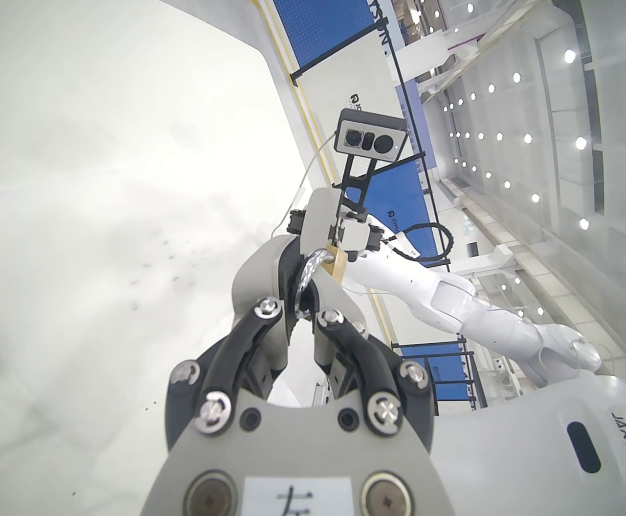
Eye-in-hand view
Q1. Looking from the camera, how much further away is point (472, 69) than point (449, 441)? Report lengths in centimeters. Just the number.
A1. 540.7

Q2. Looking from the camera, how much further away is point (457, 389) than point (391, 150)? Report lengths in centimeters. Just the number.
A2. 314.4

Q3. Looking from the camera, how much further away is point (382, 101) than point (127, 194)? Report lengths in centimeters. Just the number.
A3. 232.3

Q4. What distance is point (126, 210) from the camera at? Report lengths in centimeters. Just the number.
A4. 22.7

